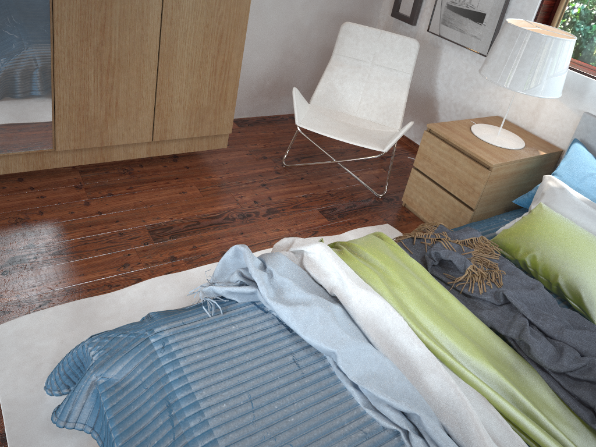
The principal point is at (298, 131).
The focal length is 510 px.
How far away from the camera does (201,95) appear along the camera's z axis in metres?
2.55

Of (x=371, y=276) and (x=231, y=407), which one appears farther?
(x=371, y=276)

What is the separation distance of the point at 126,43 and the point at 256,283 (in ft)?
4.02

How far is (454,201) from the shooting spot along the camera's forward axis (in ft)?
8.34

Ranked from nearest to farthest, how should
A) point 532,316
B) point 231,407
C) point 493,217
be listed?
point 231,407 < point 532,316 < point 493,217

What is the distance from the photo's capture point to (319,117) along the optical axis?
3016 millimetres

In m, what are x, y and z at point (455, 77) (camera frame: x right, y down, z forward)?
(1.01, -0.34, 3.24)

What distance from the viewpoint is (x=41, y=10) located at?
78.8 inches

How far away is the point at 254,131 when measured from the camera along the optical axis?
132 inches

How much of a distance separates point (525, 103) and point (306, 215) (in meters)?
1.39

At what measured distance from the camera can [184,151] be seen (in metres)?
2.70

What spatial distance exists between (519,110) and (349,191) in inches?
42.3

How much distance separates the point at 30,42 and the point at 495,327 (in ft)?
6.56

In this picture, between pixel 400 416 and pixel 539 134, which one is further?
pixel 539 134

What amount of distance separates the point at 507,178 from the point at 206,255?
4.84 ft

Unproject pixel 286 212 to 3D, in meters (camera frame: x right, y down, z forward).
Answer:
(-0.06, 0.42, 2.59)

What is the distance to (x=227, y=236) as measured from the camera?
91.9 inches

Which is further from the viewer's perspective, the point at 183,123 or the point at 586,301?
the point at 183,123

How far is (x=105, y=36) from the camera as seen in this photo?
2169mm

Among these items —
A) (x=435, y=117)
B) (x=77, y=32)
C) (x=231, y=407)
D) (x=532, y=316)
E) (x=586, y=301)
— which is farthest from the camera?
(x=435, y=117)

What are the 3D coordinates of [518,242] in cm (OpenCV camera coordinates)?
(87, 44, 201)

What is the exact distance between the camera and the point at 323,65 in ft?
12.1

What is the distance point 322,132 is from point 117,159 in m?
1.07
